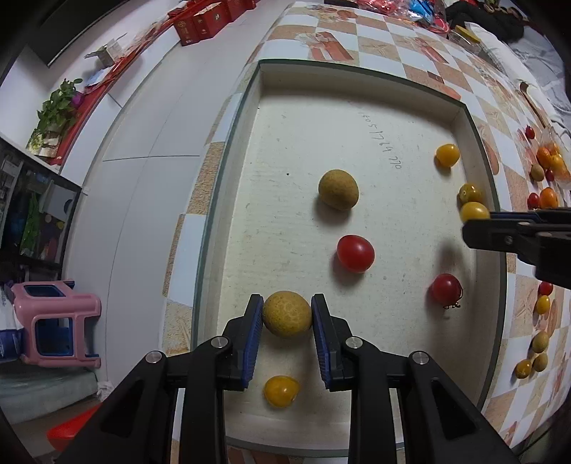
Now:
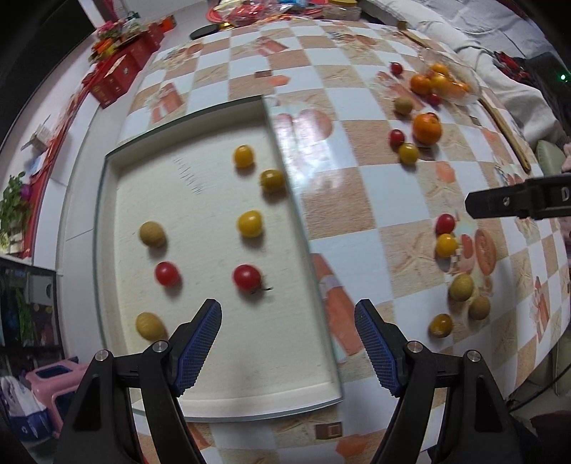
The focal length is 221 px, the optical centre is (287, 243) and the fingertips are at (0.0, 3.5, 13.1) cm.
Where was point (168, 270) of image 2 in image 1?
[365, 249]
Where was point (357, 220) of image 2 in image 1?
[508, 262]
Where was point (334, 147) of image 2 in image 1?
[499, 186]
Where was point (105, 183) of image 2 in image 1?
[250, 94]
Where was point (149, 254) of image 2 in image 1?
[316, 214]
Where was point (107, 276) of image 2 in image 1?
[226, 221]
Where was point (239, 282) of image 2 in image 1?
[439, 292]
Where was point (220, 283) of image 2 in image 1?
[411, 286]
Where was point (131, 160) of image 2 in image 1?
[290, 83]
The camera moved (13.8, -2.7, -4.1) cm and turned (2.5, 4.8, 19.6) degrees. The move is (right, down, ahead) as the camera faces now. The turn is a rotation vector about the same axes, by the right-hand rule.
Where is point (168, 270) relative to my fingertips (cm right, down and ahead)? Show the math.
Same point in image 1: (365, 249)
Lens distortion: too large to triangulate
Depth by eye: about 16.7 cm
Right of the camera: about -10.2 cm
Down from the camera: about 2.3 cm
Offset = (right, down, depth) - fingertips = (-10.2, 2.3, 16.7) - (0.0, 3.5, 13.1) = (-10.2, -1.2, 3.6) cm
Between the fingers? no
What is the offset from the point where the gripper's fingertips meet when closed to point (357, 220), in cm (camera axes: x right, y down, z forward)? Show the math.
Same point in image 1: (508, 262)
Lens distortion: too large to triangulate
Depth by eye: about 19.3 cm
Right of the camera: about 6.4 cm
Down from the camera: about -2.1 cm
Offset = (right, down, depth) - fingertips = (6.4, -2.1, 19.3) - (0.0, 3.5, 13.1) = (6.4, -5.6, 6.2) cm
Between the fingers? no
